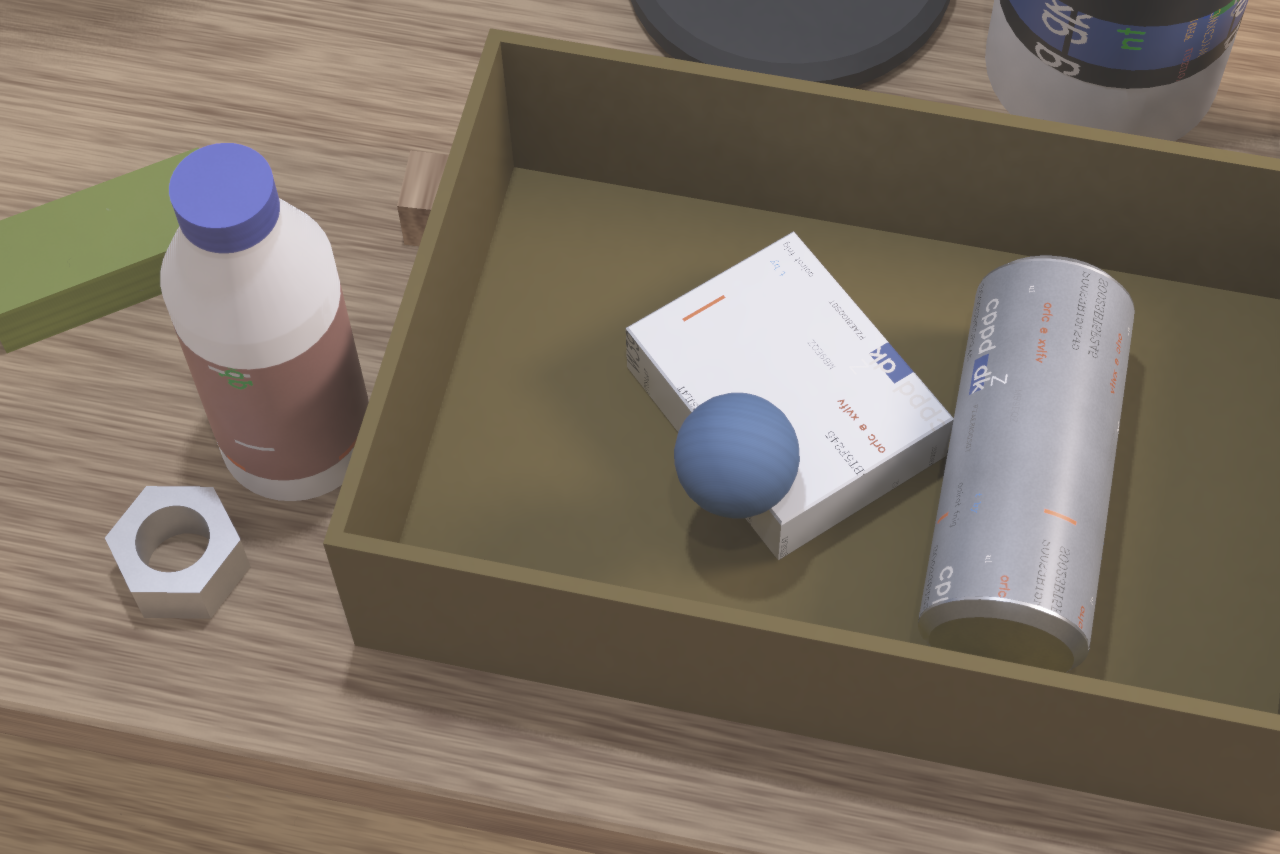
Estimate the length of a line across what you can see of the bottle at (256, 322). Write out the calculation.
Real size ~ 5.2 cm
Edge pixels: (179, 342), (344, 300)
Size in the image = sqrt((344 - 179)**2 + (342 - 300)**2) = 170 px
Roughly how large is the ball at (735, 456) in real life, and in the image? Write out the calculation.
Real size ~ 3.9 cm
Edge pixels: (692, 499), (781, 411)
Size in the image = sqrt((781 - 692)**2 + (499 - 411)**2) = 125 px
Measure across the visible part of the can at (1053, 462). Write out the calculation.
Real size ~ 5.2 cm
Edge pixels: (949, 444), (1112, 473)
Size in the image = sqrt((1112 - 949)**2 + (473 - 444)**2) = 166 px
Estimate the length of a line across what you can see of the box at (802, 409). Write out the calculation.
Real size ~ 9.4 cm
Edge pixels: (704, 283), (873, 499)
Size in the image = sqrt((873 - 704)**2 + (499 - 283)**2) = 274 px
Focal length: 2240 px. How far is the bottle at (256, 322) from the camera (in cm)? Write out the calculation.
Depth = focal length * real size / size in the image = 2240 * 5.2 / 170 = 68.5 cm
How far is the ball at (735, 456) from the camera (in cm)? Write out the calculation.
Depth = focal length * real size / size in the image = 2240 * 3.9 / 125 = 69.9 cm
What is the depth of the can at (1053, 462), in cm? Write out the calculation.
Depth = focal length * real size / size in the image = 2240 * 5.2 / 166 = 70.2 cm
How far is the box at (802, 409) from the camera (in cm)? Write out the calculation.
Depth = focal length * real size / size in the image = 2240 * 9.4 / 274 = 76.8 cm
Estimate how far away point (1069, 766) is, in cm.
68.8
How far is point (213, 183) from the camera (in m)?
0.645
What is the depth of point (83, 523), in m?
0.756
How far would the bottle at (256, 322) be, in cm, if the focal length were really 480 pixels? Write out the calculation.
Depth = focal length * real size / size in the image = 480 * 5.2 / 170 = 14.7 cm
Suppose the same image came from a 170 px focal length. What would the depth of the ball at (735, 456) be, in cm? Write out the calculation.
Depth = focal length * real size / size in the image = 170 * 3.9 / 125 = 5.3 cm
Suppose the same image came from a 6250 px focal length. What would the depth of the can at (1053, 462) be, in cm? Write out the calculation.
Depth = focal length * real size / size in the image = 6250 * 5.2 / 166 = 195.8 cm
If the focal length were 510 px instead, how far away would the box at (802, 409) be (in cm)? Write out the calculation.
Depth = focal length * real size / size in the image = 510 * 9.4 / 274 = 17.5 cm
